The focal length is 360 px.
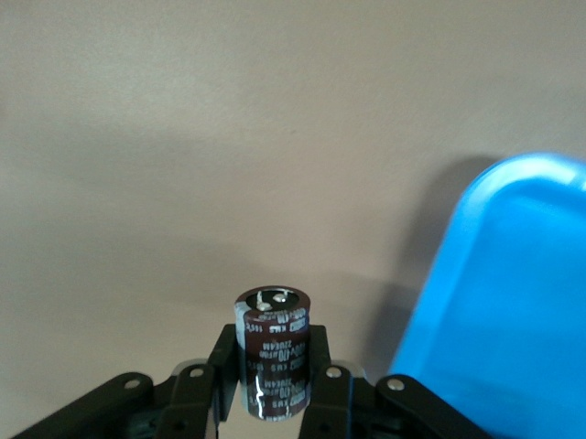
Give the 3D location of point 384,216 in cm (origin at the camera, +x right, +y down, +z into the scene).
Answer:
(5.5, -0.4, 22.3)

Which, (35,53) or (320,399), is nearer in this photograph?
(320,399)

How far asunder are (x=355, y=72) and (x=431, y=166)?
7.3cm

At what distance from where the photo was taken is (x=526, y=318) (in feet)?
0.714

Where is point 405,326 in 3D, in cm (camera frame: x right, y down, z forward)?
(7.2, 6.8, 23.3)

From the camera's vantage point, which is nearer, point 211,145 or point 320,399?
point 320,399

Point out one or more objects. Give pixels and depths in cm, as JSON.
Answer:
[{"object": "dark brown capacitor", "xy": [272, 330], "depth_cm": 12.8}]

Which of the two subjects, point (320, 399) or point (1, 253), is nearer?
point (320, 399)

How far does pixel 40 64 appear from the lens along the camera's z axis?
23.8cm

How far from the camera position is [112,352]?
0.881ft

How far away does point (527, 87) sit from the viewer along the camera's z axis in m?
0.199

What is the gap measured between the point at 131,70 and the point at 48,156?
0.088 m

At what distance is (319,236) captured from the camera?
0.231 m

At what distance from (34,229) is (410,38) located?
0.945 feet

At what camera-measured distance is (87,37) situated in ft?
0.755

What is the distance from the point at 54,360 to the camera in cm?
27.8

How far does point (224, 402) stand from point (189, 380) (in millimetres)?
22

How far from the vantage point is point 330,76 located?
8.39 inches
